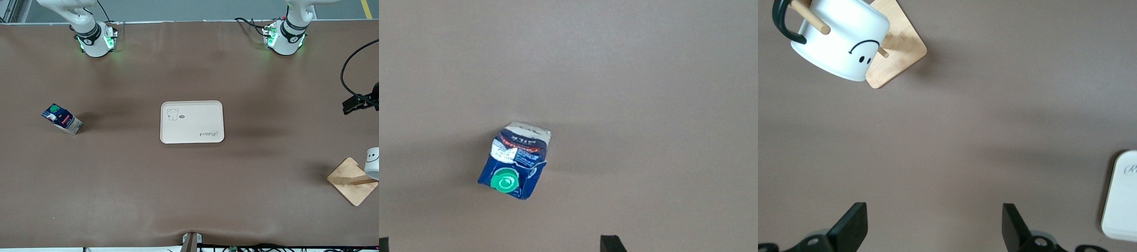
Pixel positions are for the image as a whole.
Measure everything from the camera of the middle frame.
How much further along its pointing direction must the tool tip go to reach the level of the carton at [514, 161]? 0.279 m
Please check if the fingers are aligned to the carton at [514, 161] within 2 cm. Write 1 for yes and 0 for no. 0
